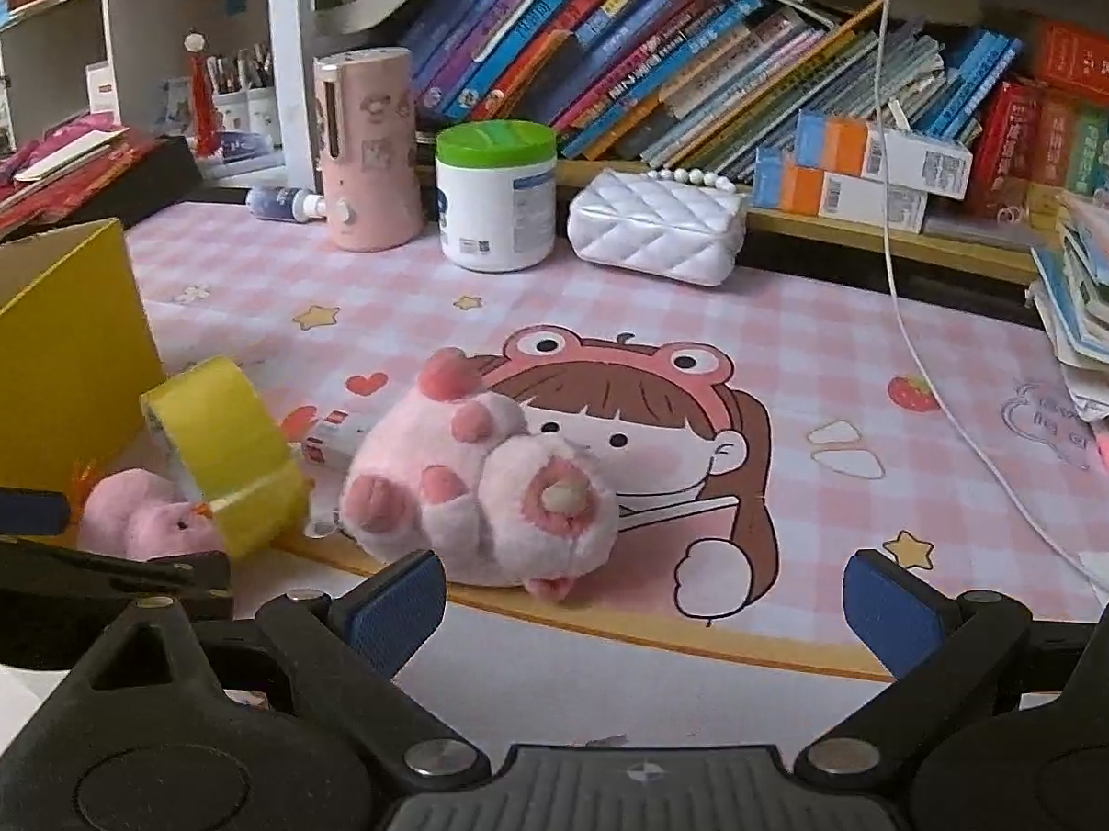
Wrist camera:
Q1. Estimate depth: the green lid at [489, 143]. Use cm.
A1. 46 cm, roughly.

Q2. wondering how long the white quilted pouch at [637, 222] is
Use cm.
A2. It comes to about 12 cm.

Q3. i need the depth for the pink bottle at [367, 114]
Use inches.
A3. 18 in, roughly.

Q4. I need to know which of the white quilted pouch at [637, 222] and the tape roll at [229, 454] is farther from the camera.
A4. I think the white quilted pouch.

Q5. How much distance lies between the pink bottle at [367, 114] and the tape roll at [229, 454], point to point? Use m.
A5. Just about 0.34 m.

